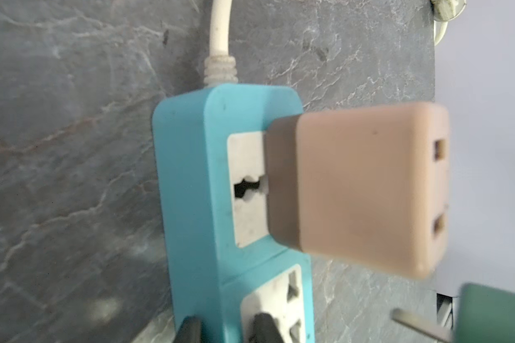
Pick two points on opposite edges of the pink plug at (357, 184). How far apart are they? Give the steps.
Actual span ≈ 3.8 cm
Endpoints: (357, 108), (357, 263)
Apparent span = 263 - 108 = 155 px
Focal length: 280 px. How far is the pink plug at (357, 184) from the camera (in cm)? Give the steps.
Depth = focal length · actual span / apparent span = 280 · 3.8 / 155 = 6.9 cm
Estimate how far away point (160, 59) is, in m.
0.102
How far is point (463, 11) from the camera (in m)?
0.336
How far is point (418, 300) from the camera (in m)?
0.327
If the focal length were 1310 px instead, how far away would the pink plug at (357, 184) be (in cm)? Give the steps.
Depth = focal length · actual span / apparent span = 1310 · 3.8 / 155 = 32.1 cm
